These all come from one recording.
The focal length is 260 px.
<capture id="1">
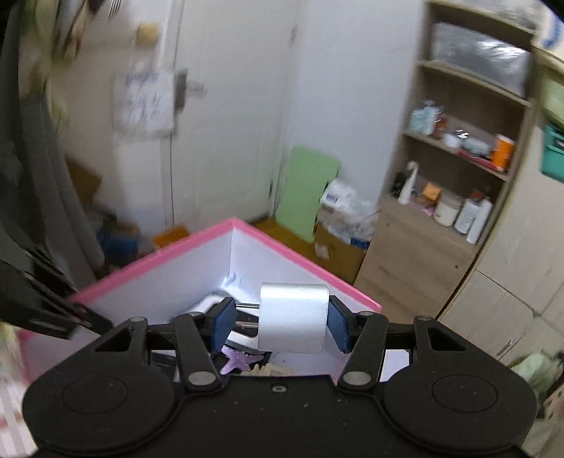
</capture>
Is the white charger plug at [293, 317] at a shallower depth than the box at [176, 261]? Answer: yes
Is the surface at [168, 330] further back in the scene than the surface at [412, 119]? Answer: no
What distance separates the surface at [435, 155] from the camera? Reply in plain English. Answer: 1014 mm.
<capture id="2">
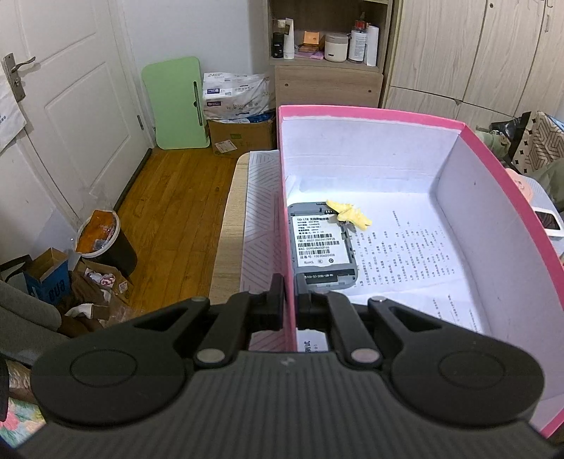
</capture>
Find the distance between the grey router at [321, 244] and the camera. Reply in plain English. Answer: About 248 mm.
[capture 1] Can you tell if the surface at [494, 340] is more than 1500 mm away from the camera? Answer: no
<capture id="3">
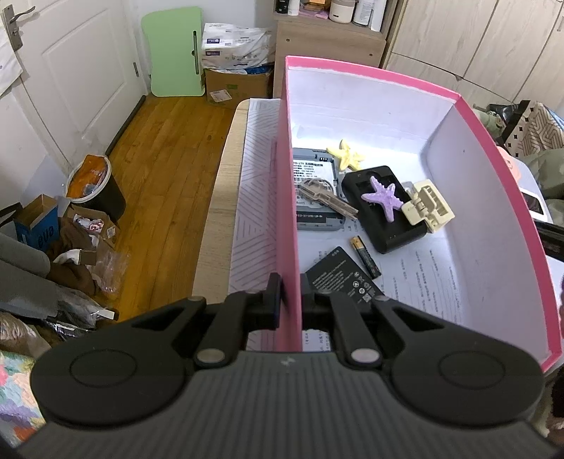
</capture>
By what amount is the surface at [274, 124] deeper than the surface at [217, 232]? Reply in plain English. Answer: That's about 77 mm.
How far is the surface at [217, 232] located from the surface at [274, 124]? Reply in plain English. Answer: Approximately 160 mm.
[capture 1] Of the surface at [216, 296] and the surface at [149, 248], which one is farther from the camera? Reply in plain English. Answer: I think the surface at [149, 248].
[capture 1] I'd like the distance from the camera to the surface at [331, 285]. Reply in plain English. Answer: Looks like 263 mm.
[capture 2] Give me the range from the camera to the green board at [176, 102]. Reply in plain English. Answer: Approximately 1320 mm.
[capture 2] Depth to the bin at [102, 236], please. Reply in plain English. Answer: The depth is 821 mm.
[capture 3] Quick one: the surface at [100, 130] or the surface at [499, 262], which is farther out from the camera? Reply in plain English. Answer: The surface at [100, 130] is farther.
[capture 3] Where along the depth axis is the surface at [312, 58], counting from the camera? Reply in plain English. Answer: 218 mm from the camera.
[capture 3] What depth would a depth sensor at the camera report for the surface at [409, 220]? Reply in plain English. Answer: Depth: 241 mm.
